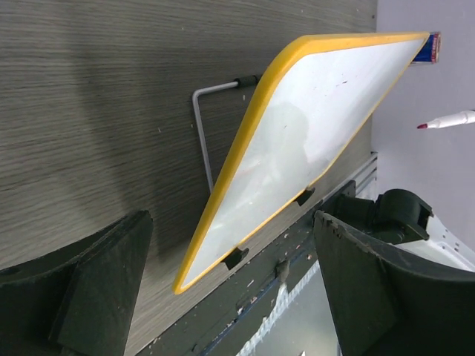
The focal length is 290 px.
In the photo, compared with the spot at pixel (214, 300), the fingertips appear higher.
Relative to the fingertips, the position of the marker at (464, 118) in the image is higher.
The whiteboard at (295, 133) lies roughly 63 millimetres from the fingertips.
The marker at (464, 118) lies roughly 201 millimetres from the fingertips.
